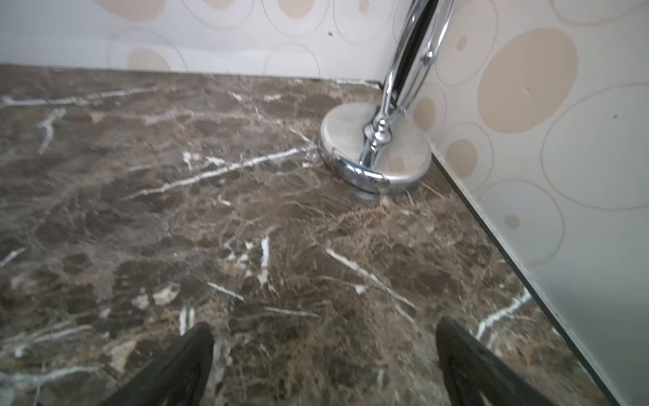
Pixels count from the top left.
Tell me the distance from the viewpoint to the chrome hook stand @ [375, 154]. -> The camera is 0.263 m from the chrome hook stand @ [375, 154].
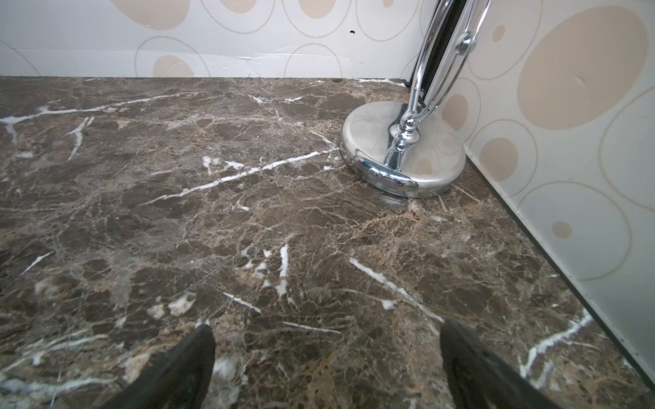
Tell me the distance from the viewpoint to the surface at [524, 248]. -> The camera is 0.212 m from the surface at [524, 248].
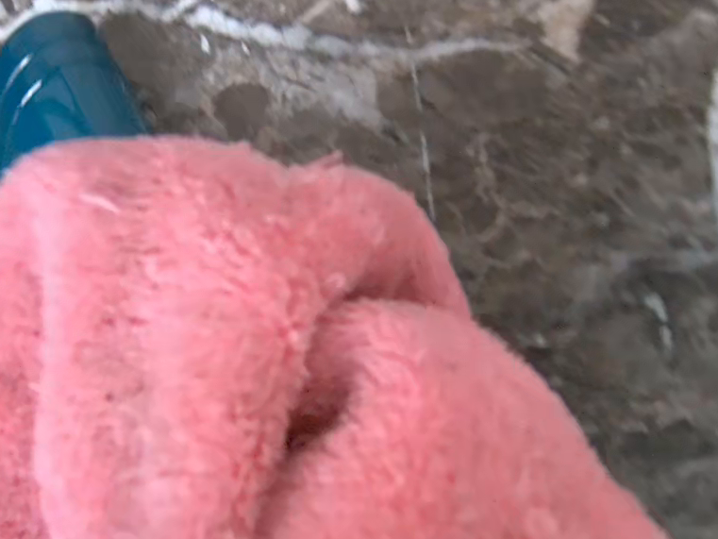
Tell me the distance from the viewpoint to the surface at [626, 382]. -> The camera is 0.154 m from the surface at [626, 382].
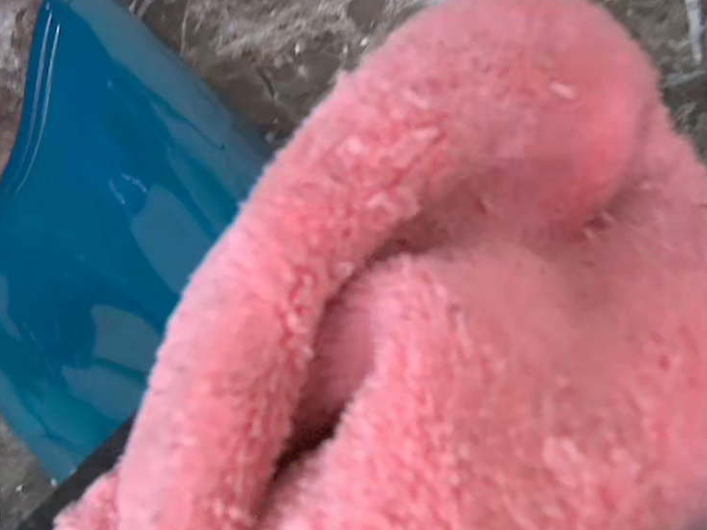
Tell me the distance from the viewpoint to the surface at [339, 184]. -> The camera is 0.086 m from the surface at [339, 184].
